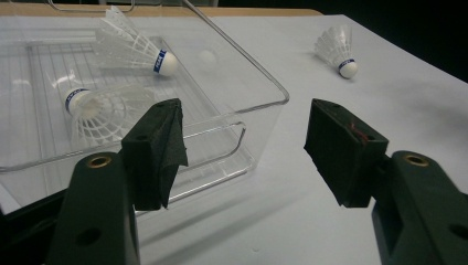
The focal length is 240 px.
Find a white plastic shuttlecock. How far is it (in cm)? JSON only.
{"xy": [333, 41], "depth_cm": 37.5}
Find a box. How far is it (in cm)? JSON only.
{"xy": [234, 97], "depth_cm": 22.6}
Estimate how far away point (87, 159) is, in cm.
7.4
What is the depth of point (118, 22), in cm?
23.3
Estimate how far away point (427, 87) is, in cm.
42.2
